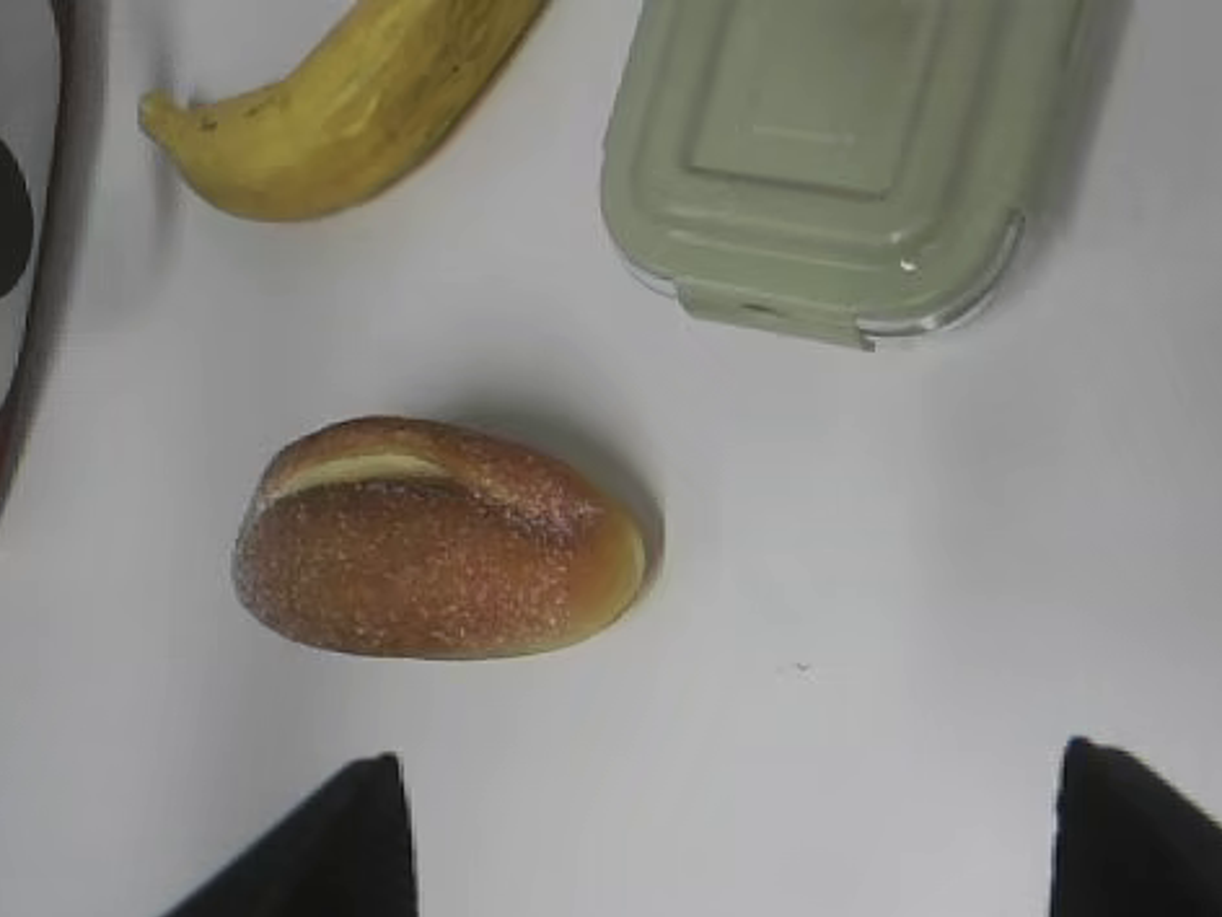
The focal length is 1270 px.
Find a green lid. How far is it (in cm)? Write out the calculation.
Location: (824, 161)
Opposite edges: (604, 173), (1039, 173)
Size in the image = 1039 − 604 = 435 px
Physical size ≈ 10.1 cm
Depth = focal length × physical size ÷ size in the image = 1270 × 10.1 ÷ 435 = 29.5 cm
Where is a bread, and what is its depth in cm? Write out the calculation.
Location: (399, 537)
Opposite edges: (243, 527), (644, 552)
Size in the image = √((644 − 243)² + (552 − 527)²) = 402 px
Physical size ≈ 10.5 cm
Depth = focal length × physical size ÷ size in the image = 1270 × 10.5 ÷ 402 = 33.2 cm
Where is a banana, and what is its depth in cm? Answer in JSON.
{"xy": [317, 141], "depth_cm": 36.6}
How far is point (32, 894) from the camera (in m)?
0.413
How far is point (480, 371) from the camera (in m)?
0.376
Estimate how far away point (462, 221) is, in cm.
38.5
